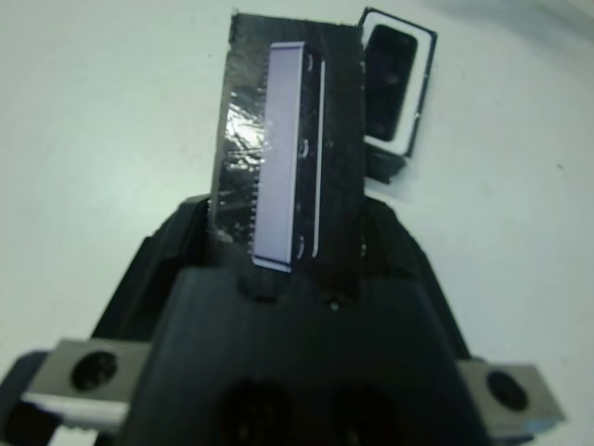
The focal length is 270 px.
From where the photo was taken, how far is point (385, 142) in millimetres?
138

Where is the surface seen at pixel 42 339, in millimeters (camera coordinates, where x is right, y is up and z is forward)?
(-99, -48, 112)

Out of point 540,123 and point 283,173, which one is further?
point 540,123

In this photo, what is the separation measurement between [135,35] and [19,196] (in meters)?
0.12

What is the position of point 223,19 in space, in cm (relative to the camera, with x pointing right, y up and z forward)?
(-4.0, 14.3, 19.0)

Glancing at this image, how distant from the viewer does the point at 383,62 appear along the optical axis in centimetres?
16.1

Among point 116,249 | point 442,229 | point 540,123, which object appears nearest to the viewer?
point 116,249

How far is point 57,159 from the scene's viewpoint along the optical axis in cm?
13.9

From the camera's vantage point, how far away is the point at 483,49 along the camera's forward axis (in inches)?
8.36

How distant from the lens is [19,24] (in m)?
0.17

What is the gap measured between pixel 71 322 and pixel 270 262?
94mm

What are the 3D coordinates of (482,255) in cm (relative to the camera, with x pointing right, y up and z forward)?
(11.0, -1.7, 15.0)

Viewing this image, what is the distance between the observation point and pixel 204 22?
186mm

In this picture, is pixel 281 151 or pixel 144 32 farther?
pixel 144 32

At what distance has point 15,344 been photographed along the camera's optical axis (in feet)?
0.36

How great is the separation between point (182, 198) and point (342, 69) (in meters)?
0.09

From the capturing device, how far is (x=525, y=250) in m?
0.15

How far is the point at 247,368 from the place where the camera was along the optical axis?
0.140 feet

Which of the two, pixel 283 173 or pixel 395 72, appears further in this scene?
pixel 395 72

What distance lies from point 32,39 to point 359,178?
0.714 feet

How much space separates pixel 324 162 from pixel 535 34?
0.939ft

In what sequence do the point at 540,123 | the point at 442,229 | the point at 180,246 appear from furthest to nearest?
1. the point at 540,123
2. the point at 442,229
3. the point at 180,246
